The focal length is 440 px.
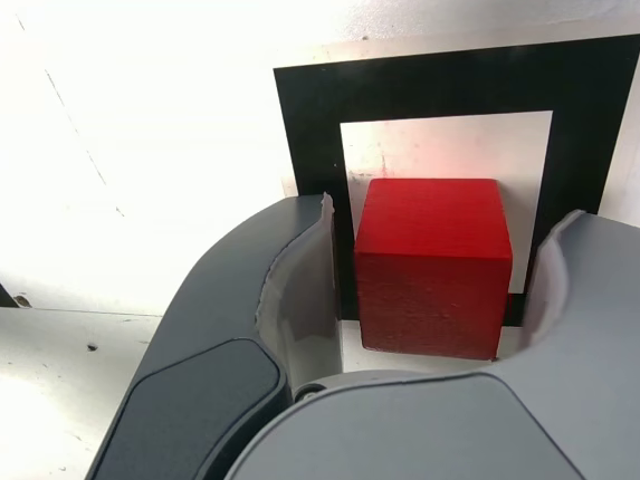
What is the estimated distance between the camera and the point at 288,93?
0.134 metres

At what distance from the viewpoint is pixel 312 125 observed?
0.455 feet

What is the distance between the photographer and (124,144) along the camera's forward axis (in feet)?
0.517

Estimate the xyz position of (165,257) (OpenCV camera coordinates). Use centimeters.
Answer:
(-6.6, 0.7, 18.8)

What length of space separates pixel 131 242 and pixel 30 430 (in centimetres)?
24.9

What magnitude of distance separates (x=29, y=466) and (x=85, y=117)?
1.232ft

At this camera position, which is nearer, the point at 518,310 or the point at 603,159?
the point at 603,159

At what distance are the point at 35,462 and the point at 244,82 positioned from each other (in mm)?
406

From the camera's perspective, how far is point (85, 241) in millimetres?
193

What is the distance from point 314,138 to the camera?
0.141 metres

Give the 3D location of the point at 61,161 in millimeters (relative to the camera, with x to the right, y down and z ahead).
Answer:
(-99, -30, 168)

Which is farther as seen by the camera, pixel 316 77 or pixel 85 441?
pixel 85 441

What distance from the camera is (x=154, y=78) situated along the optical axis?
0.140m

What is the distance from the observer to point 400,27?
0.116 meters

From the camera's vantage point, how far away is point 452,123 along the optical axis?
0.423ft

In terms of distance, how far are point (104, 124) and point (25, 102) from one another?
0.030 metres

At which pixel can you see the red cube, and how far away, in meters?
[431,264], 0.114 meters

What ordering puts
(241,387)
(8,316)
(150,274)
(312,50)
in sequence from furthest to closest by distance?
(8,316) > (150,274) > (312,50) > (241,387)
